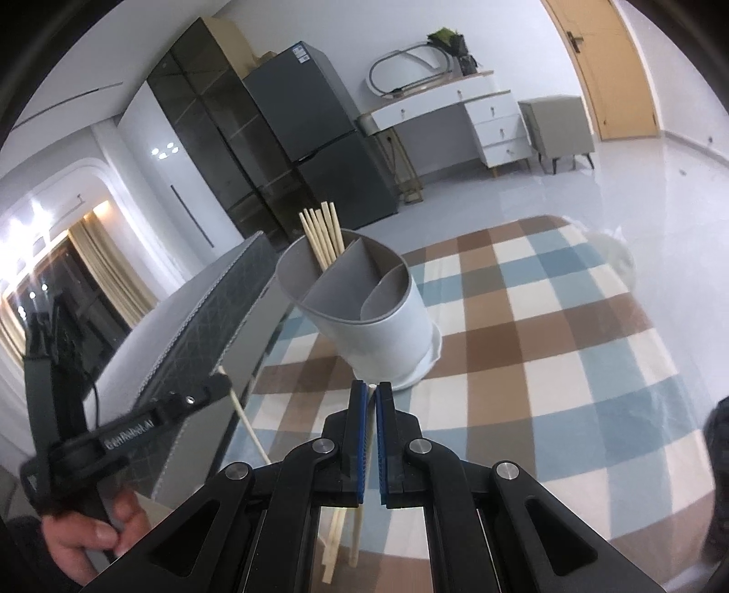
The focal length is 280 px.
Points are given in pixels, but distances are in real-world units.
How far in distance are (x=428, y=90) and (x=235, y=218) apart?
1.81m

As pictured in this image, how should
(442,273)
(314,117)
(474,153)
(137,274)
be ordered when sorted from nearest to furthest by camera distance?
(442,273) < (314,117) < (474,153) < (137,274)

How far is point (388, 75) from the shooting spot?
1.51 meters

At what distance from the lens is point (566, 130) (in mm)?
1077

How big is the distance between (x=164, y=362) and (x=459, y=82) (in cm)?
199.8

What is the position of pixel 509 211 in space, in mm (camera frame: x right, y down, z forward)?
(690, -529, 1219)

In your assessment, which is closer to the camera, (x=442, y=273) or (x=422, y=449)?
(x=422, y=449)

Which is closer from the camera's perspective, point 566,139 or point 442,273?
point 442,273

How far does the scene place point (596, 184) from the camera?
1.04 meters

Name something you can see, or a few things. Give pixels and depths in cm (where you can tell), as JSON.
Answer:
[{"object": "single chopstick", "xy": [248, 422]}, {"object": "white utensil holder", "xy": [387, 329], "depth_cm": 25.4}]

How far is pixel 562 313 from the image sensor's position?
275 millimetres

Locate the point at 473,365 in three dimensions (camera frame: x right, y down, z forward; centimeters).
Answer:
(11.2, 5.3, 29.2)

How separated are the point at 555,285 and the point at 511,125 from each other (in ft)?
5.54

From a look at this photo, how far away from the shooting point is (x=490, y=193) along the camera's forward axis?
147.0 cm

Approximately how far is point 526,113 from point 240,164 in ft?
6.81

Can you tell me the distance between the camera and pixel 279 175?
5.977ft

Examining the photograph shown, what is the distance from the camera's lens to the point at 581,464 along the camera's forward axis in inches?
6.22

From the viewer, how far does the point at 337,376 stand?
38.2 cm
